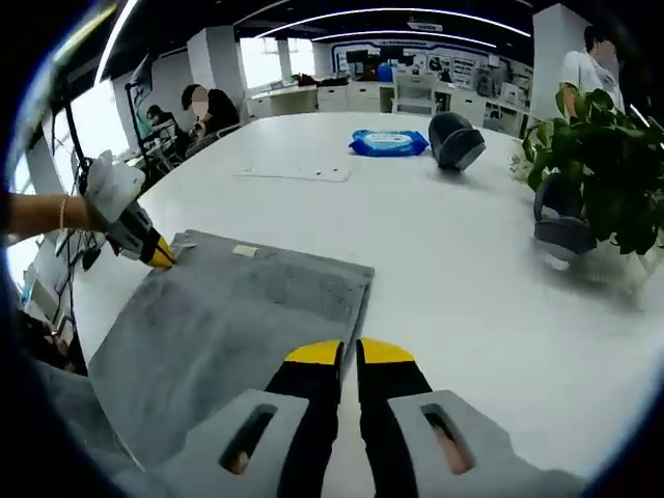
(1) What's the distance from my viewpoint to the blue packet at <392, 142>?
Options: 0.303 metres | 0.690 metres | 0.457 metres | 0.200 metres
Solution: 0.457 metres
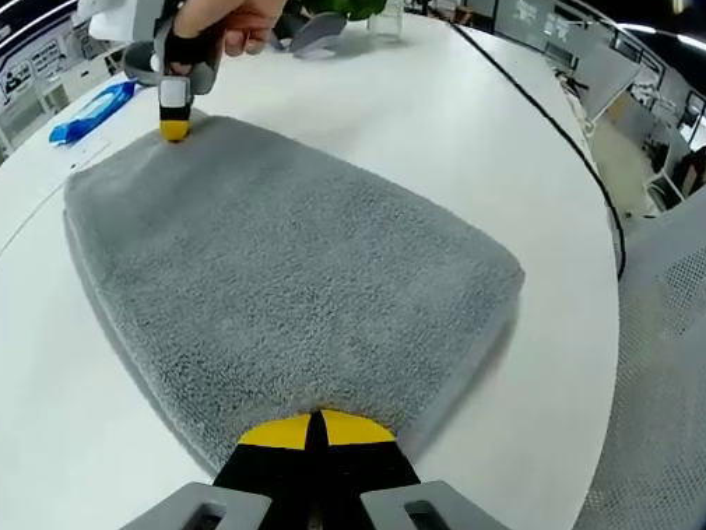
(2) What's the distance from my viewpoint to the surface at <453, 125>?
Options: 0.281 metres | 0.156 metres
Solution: 0.281 metres
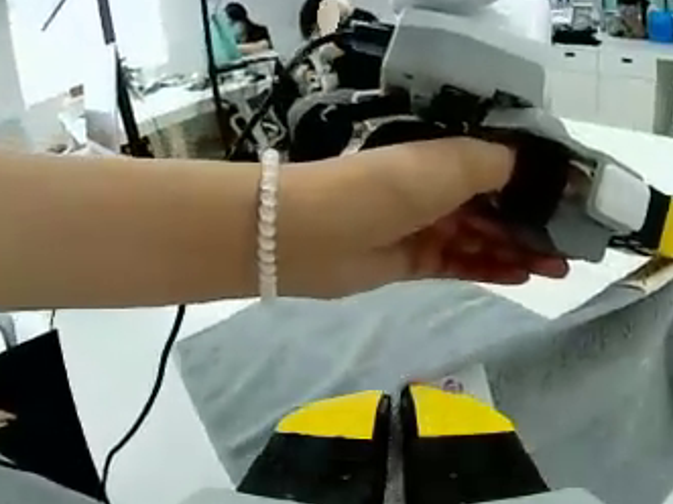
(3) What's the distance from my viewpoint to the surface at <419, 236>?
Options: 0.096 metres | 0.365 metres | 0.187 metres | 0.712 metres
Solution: 0.187 metres
